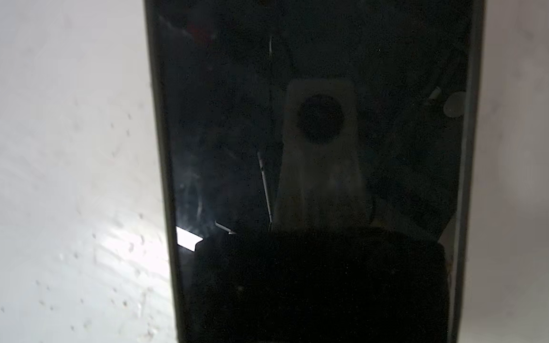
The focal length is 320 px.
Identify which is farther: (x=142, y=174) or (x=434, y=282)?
(x=142, y=174)

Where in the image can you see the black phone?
(308,79)

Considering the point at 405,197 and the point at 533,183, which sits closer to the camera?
the point at 405,197

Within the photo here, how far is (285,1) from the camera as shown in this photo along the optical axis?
7.2cm

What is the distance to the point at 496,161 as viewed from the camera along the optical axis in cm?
10.9

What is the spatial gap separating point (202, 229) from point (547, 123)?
12.3cm

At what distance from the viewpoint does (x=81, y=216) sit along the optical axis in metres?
0.131

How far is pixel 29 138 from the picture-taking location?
0.131 meters

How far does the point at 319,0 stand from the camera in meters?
0.071

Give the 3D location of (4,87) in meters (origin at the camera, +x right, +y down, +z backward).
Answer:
(-0.095, -0.028, -0.131)

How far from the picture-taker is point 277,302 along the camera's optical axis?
8.2 centimetres

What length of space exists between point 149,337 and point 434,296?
11.0 cm

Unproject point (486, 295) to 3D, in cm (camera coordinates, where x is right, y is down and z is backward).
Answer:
(8.3, 4.5, -11.3)

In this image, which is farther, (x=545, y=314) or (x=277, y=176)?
(x=545, y=314)

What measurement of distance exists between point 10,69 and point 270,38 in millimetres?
108

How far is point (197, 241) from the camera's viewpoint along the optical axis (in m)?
0.083

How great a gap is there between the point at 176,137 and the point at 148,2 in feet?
0.090

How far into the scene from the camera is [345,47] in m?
0.072
